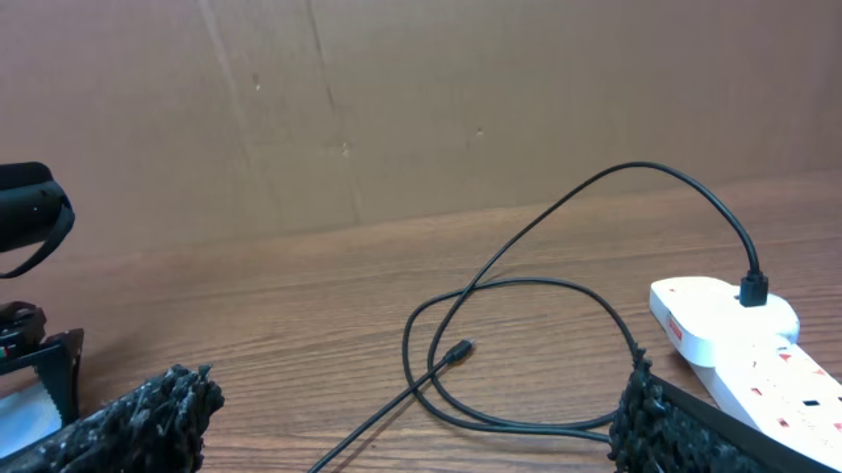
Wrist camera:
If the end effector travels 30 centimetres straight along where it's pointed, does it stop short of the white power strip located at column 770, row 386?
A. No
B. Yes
A

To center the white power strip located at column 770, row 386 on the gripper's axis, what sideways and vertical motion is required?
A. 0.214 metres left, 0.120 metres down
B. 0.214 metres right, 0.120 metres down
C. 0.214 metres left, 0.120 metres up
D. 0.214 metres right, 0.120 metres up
B

